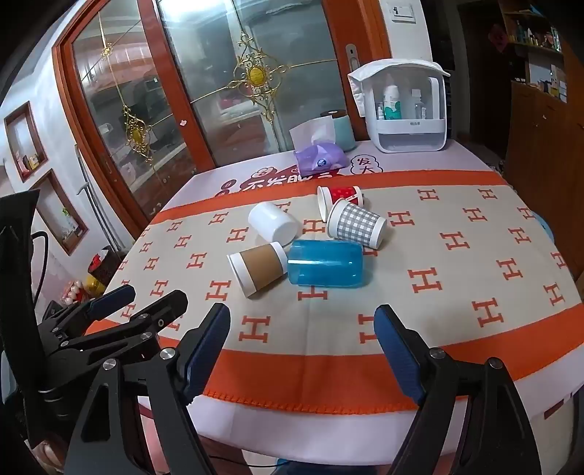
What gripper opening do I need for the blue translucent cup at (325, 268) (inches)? 3
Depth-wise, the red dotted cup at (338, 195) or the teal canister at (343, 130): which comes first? red dotted cup
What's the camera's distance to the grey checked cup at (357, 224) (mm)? 350
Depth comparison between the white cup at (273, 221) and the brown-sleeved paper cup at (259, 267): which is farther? white cup
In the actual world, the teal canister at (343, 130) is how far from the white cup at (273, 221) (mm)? 456
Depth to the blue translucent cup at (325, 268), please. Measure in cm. 31
